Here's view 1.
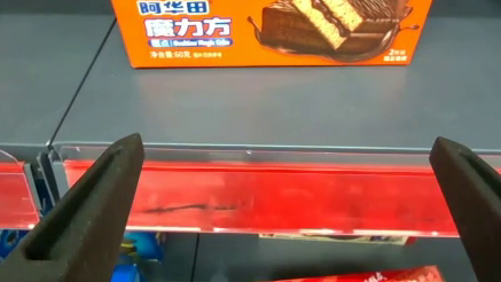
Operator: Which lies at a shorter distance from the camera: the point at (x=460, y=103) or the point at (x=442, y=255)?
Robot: the point at (x=460, y=103)
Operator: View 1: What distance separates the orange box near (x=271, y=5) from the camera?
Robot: roughly 20.9 centimetres
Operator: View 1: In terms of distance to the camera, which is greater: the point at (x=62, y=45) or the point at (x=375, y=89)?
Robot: the point at (x=62, y=45)
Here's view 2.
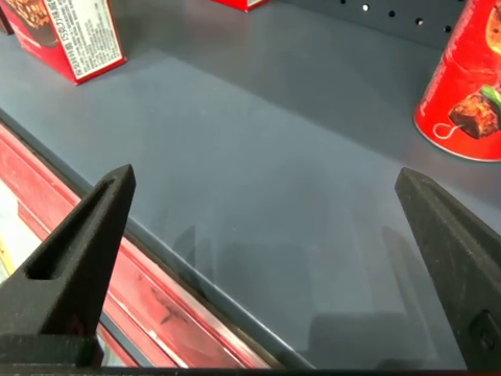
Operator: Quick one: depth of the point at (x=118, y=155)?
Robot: roughly 23.2 centimetres
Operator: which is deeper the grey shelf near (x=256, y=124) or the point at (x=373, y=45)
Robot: the point at (x=373, y=45)
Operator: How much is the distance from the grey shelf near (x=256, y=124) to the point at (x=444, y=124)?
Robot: roughly 12.3 centimetres
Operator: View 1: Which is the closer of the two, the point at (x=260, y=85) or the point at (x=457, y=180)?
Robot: the point at (x=457, y=180)
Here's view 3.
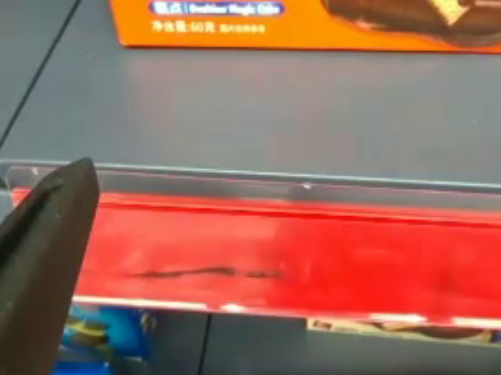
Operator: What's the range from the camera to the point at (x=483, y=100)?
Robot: roughly 21.5 centimetres
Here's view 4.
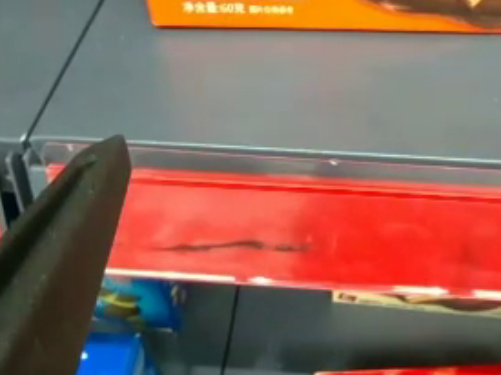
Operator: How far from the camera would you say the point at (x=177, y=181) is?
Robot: roughly 20.1 centimetres
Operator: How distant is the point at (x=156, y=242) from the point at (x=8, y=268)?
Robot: roughly 12.5 centimetres
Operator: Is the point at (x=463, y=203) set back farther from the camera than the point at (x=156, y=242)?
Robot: no
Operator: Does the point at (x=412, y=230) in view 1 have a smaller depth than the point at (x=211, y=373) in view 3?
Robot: yes
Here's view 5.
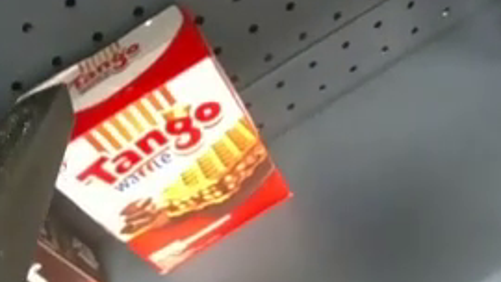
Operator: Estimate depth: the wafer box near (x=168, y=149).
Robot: roughly 32.0 centimetres
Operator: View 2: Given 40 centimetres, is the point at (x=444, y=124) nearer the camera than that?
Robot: yes
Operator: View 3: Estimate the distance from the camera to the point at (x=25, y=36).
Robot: roughly 25.2 centimetres
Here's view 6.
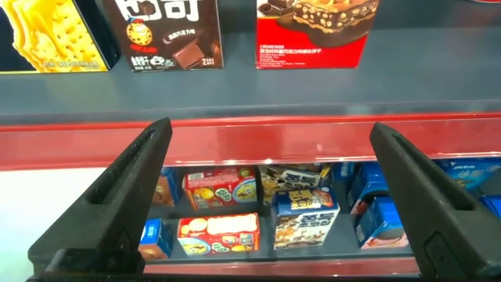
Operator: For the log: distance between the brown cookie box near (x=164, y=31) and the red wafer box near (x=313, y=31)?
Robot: roughly 12.8 centimetres
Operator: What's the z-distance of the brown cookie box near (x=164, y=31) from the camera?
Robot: roughly 22.2 centimetres
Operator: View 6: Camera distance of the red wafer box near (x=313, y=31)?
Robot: roughly 22.0 centimetres
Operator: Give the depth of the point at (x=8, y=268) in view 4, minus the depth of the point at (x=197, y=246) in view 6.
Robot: -38.5 centimetres
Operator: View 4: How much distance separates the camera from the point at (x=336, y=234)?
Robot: roughly 19.9 centimetres
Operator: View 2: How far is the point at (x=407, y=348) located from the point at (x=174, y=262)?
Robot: roughly 11.9 centimetres
